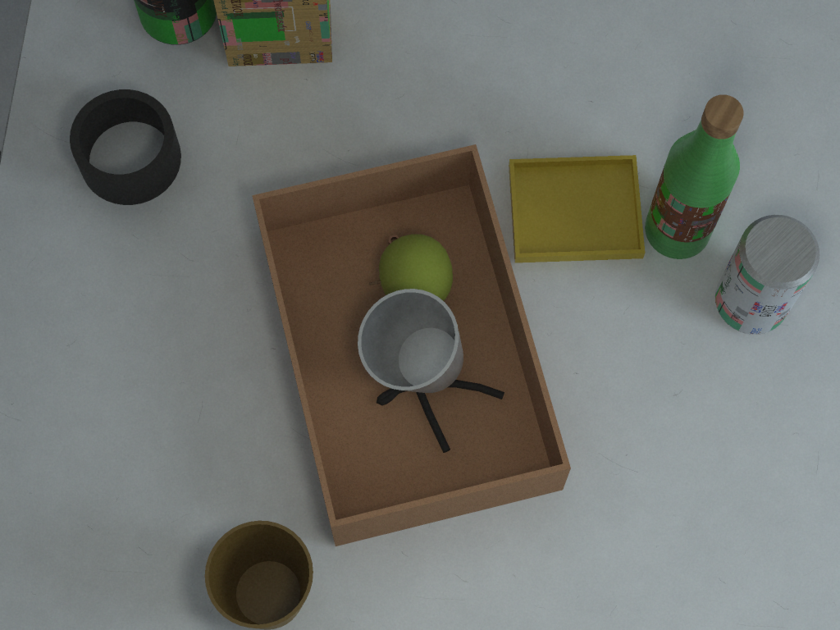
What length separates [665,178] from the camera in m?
1.338

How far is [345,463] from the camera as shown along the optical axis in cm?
137.6

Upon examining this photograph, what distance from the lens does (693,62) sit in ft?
4.960

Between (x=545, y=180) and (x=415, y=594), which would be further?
(x=545, y=180)

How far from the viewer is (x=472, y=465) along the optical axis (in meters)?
1.375

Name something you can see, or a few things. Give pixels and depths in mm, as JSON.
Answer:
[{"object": "can", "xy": [766, 274], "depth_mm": 1308}, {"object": "cup", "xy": [411, 342], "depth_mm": 1396}]

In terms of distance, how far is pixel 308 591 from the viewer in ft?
4.108

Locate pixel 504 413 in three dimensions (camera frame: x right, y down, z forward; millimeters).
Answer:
(73, 86, 1391)

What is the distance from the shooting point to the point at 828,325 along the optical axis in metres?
1.423

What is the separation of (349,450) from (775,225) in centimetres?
40.7

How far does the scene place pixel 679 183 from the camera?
1.315 metres

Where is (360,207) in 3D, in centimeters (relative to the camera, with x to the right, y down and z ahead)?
(-5.4, -9.8, 145.0)

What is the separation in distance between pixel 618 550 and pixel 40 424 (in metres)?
0.509

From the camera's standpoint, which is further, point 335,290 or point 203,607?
point 335,290

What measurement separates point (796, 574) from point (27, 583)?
646 millimetres

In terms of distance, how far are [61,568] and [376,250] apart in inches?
15.34

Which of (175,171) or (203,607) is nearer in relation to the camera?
(203,607)

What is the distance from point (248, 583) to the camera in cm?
133.9
